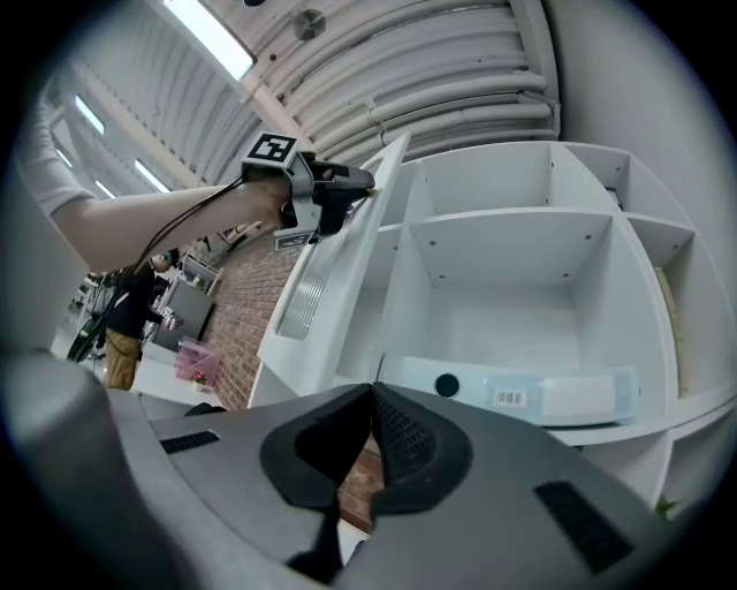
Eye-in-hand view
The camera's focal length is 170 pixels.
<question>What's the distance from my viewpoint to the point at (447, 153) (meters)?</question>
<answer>0.44</answer>
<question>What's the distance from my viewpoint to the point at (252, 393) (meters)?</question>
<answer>0.34</answer>
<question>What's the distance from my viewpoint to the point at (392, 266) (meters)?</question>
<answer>0.50</answer>
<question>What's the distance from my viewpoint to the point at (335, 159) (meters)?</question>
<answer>1.14</answer>
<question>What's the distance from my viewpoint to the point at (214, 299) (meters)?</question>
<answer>2.09</answer>
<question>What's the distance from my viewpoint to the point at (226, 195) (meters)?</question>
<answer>0.18</answer>
